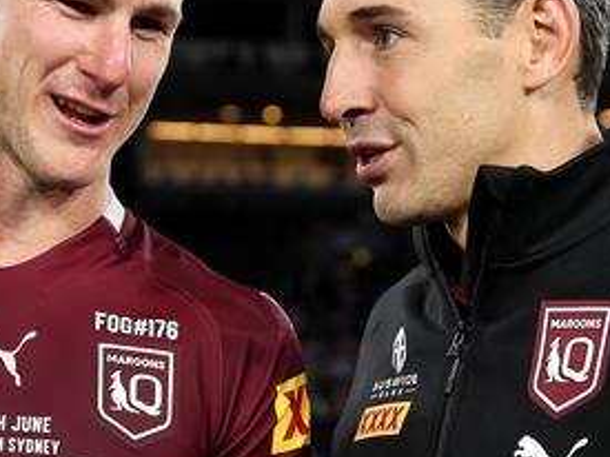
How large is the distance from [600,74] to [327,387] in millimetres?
16741

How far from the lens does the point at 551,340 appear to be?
293 centimetres

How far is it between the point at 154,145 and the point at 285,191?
2.17 m

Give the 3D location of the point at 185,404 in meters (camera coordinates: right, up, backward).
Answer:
(-0.18, -0.27, -3.23)

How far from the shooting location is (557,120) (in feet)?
10.2

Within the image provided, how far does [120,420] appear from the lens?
3192 millimetres

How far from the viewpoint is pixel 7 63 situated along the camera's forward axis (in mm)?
3200

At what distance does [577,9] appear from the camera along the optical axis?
3.10 metres

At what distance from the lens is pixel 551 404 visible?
2901 mm

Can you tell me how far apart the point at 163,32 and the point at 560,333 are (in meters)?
0.81

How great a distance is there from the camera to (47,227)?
10.9 feet

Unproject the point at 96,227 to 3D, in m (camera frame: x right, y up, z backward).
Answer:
(-0.33, 0.00, -3.38)

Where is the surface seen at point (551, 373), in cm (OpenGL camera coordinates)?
(33, -20, -291)

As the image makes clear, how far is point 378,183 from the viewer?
10.3 ft

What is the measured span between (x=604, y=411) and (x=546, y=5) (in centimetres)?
61

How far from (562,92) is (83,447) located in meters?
0.88

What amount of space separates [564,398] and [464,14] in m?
0.58

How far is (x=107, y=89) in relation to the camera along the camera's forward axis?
3.18 meters
